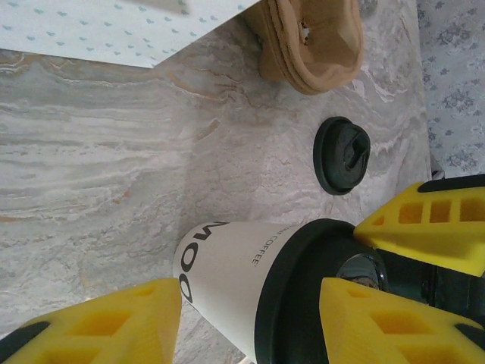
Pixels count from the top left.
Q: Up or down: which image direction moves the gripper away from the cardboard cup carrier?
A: down
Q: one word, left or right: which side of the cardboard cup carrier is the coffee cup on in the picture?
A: left
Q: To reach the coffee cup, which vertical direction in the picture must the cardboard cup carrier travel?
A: down
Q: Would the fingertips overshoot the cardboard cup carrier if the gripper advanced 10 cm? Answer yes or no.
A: no
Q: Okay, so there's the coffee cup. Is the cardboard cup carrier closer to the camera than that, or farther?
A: farther
